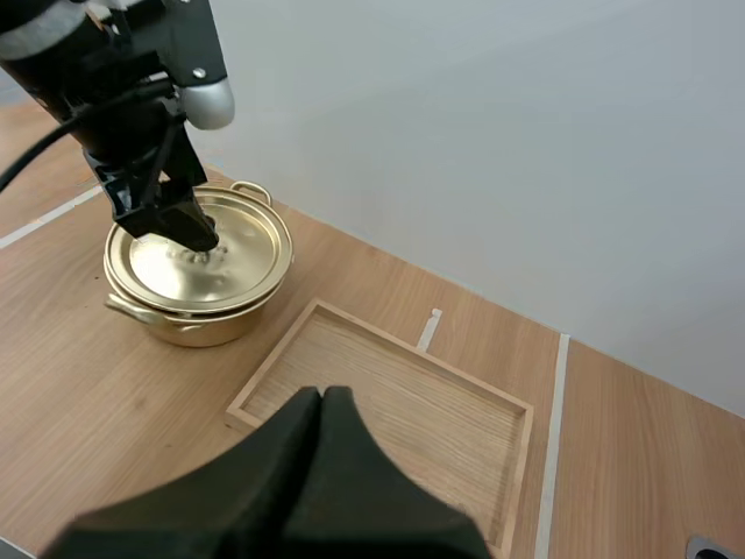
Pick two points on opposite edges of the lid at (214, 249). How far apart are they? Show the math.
Actual span ≈ 16.7 cm
Endpoints: (125, 290), (280, 219)
Span in the image = sqrt((280 - 125)^2 + (290 - 219)^2) = 170 px
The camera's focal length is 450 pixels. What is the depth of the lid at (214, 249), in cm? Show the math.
Depth = focal length * actual span / span in the image = 450 * 16.7 / 170 = 44.2 cm
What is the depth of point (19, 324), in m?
0.414
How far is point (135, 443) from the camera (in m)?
0.369
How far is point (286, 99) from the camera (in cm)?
52.4
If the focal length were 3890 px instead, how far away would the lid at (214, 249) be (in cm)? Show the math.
Depth = focal length * actual span / span in the image = 3890 * 16.7 / 170 = 382.1 cm
